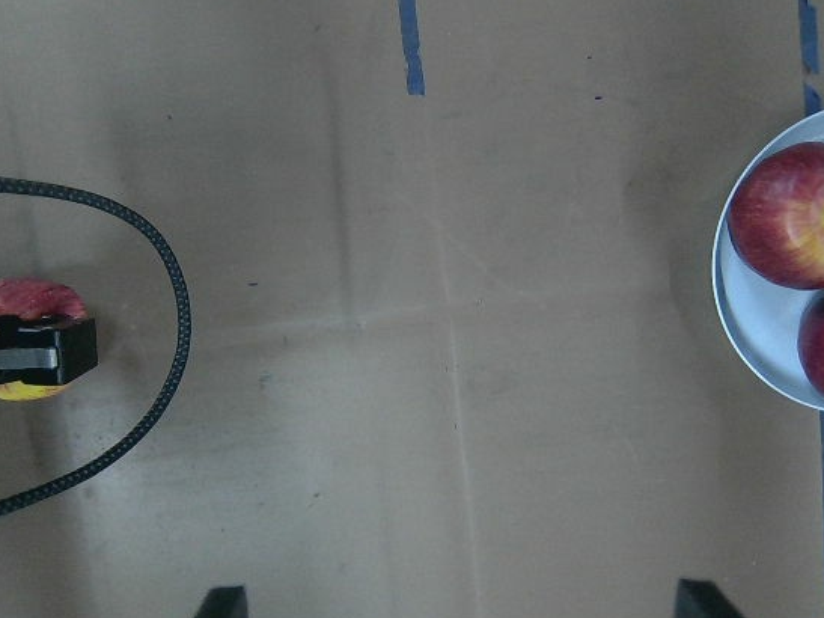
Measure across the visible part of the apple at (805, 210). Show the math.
Actual size ≈ 7.8 cm
Edge pixels: (805, 142), (805, 288)
Apparent size = 288 - 142 = 146 px
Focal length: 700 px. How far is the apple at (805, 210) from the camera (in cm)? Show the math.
Distance from the camera = focal length · actual size / apparent size = 700 · 7.8 / 146 = 37.4 cm
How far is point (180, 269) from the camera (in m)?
0.435
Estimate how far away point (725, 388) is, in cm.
43.6
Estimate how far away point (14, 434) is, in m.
0.448
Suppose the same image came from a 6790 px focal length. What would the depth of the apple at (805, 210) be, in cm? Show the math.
Distance from the camera = focal length · actual size / apparent size = 6790 · 7.8 / 146 = 362.8 cm
